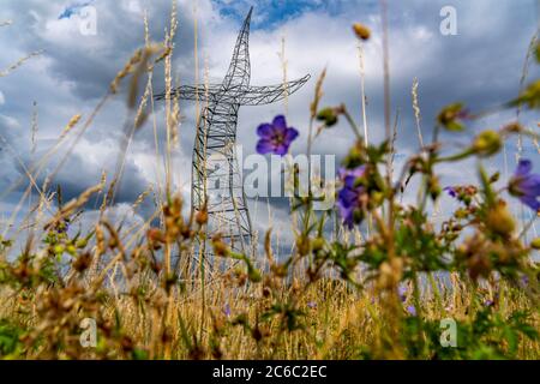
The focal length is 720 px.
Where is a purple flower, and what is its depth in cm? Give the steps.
Position in the image: (349, 195)
Edge pixels: (347, 226), (352, 169)
Apparent size = √((352 - 347)² + (226 - 169)²) = 57 px
Actual size ≈ 3.3 cm
Distance = focal length × actual size / apparent size = 720 × 3.3 / 57 = 41.7 cm
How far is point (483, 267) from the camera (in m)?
0.353
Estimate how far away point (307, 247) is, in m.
0.410
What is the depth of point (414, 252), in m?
0.377
